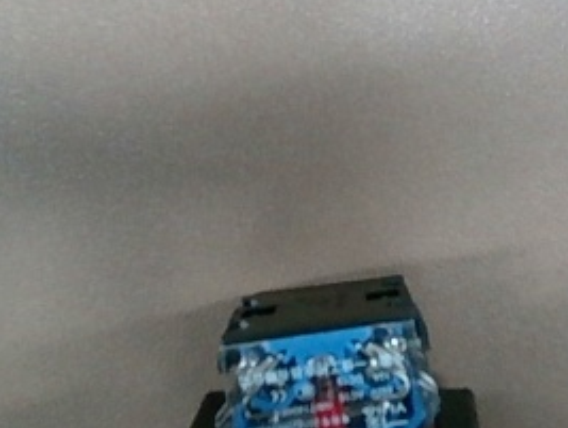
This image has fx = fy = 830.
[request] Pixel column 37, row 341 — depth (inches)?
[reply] 6.8 in
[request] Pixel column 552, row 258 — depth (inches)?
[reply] 6.1 in
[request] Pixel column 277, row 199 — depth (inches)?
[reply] 6.3 in
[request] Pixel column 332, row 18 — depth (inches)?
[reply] 5.9 in
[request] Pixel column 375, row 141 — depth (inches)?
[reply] 6.1 in
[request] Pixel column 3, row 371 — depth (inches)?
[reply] 6.9 in
